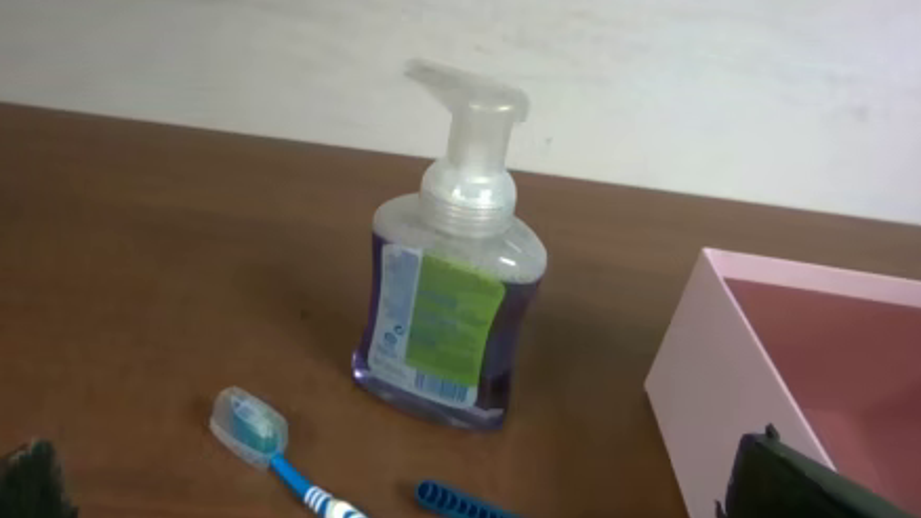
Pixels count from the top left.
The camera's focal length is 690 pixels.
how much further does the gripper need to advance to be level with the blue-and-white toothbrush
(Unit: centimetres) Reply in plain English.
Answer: 16.0 cm from the fingertips.
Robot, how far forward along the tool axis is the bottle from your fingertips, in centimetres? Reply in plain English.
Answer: 18.7 cm.
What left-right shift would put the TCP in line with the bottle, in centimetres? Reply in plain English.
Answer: My estimate is 2.4 cm right.
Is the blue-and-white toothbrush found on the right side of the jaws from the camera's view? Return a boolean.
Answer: false
